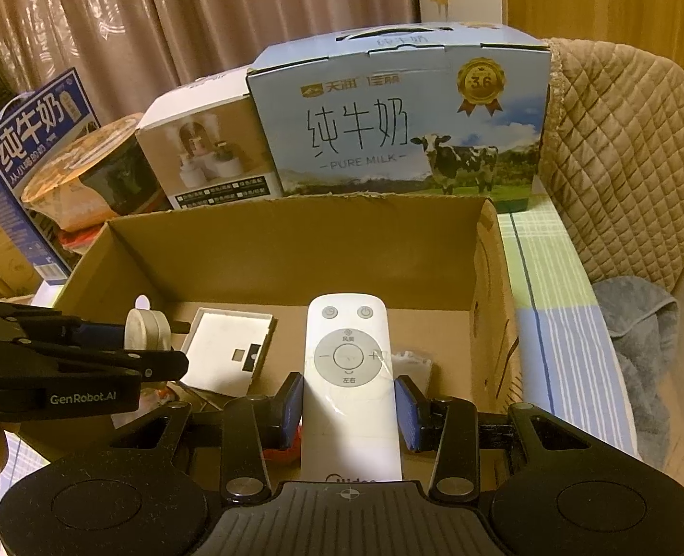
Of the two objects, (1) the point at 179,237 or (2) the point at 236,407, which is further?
(1) the point at 179,237

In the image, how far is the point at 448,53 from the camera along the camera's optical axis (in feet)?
0.81

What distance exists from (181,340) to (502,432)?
33.4 cm

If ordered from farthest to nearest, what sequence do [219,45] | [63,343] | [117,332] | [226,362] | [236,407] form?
[219,45]
[226,362]
[117,332]
[63,343]
[236,407]

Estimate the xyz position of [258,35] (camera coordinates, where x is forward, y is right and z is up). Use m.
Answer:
(1.043, -0.298, 0.867)

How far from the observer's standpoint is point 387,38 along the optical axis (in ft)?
0.88

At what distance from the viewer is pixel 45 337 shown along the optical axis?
16.0 cm

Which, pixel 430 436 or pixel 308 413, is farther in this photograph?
pixel 308 413

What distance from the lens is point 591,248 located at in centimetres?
48.8

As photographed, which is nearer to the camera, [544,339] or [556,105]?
[544,339]

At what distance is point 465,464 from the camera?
62 millimetres

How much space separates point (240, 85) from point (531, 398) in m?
0.38

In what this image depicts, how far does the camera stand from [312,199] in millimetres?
237

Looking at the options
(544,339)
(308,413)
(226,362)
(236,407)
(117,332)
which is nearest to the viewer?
(236,407)

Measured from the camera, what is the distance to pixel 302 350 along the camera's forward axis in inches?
12.21

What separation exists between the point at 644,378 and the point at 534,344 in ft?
1.24

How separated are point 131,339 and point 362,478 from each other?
0.17 m

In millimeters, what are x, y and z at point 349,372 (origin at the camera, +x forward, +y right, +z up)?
(140, 3, -38)

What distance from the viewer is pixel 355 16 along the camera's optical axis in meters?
0.96

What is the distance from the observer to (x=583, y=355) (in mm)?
256

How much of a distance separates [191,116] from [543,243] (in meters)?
0.38

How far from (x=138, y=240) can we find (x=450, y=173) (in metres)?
0.31

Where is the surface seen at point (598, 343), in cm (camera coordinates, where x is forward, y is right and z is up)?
(25.9, 23.1, -5.5)
